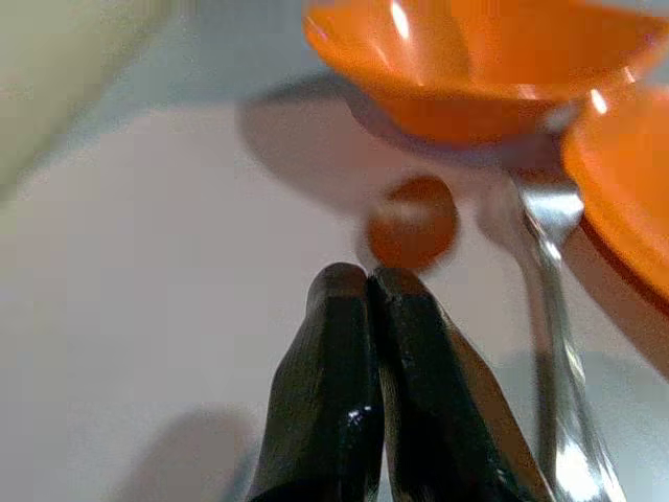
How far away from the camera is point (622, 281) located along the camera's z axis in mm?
167

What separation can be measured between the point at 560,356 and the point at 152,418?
0.137 m

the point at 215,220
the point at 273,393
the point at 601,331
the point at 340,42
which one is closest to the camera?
the point at 273,393

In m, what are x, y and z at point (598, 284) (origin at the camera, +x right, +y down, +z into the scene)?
(0.103, 0.015, 0.167)

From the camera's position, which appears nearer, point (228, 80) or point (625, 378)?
point (625, 378)

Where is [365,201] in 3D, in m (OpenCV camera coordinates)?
(0.015, -0.023, 0.214)

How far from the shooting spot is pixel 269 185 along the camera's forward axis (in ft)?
0.751

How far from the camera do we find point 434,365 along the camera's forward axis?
0.064 metres

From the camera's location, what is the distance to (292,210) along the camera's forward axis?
21.2 centimetres

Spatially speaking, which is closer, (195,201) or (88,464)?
(88,464)

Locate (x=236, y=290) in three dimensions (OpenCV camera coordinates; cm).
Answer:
(-4.1, 1.8, 17.6)

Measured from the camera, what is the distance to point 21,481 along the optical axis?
12.5cm

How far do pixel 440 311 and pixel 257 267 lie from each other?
0.120 meters

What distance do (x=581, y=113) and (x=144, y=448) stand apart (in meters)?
0.250

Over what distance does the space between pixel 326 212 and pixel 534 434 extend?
0.421ft

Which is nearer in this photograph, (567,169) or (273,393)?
(273,393)

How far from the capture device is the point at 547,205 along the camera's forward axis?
0.178m

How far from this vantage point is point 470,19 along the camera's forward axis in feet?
0.970

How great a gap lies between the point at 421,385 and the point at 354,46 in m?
0.255

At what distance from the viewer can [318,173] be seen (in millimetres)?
236

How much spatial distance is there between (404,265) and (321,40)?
0.474ft

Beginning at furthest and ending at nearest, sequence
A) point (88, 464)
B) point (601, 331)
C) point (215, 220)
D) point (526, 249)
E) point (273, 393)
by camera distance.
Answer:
point (215, 220) → point (526, 249) → point (601, 331) → point (88, 464) → point (273, 393)

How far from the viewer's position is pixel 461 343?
0.070 meters
